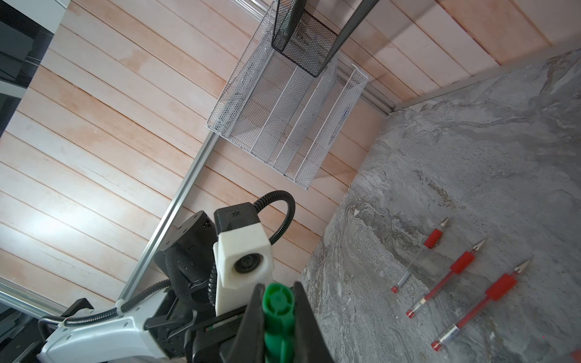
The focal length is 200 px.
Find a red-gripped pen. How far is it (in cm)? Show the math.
Position in the image: (464, 260)
Edges: (406, 315), (485, 240)
Size in pixels = sqrt((485 - 406)**2 + (315 - 240)**2) = 109 px
Actual size ~ 13.7 cm
Distance = focal length * actual size / size in pixels = 200 * 13.7 / 109 = 25.1 cm
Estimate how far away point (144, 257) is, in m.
0.595
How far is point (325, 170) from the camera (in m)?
0.668
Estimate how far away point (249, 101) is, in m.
0.574
